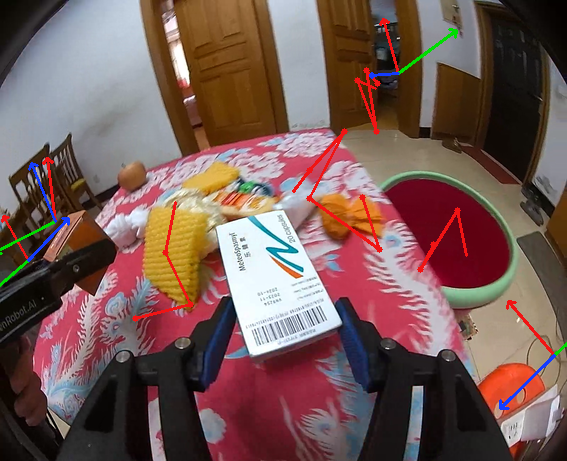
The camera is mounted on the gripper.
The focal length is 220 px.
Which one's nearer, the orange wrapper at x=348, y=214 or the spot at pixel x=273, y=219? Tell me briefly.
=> The spot at pixel x=273, y=219 is nearer.
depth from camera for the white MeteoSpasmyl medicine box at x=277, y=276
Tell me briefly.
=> That's 11.8 centimetres.
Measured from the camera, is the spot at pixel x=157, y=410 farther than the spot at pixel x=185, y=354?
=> yes
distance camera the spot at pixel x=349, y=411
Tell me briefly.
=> Roughly 10.6 centimetres from the viewpoint.
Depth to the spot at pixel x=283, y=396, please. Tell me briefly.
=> Maybe 12.0 centimetres.
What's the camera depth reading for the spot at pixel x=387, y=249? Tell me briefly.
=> 19.2 centimetres or so.
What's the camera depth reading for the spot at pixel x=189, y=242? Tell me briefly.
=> Roughly 16.7 centimetres from the viewpoint.
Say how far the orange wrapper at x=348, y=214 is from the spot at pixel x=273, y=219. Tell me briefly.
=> 9.8 centimetres
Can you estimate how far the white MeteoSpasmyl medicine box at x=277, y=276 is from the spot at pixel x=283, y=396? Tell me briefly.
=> They're about 8.4 centimetres apart.
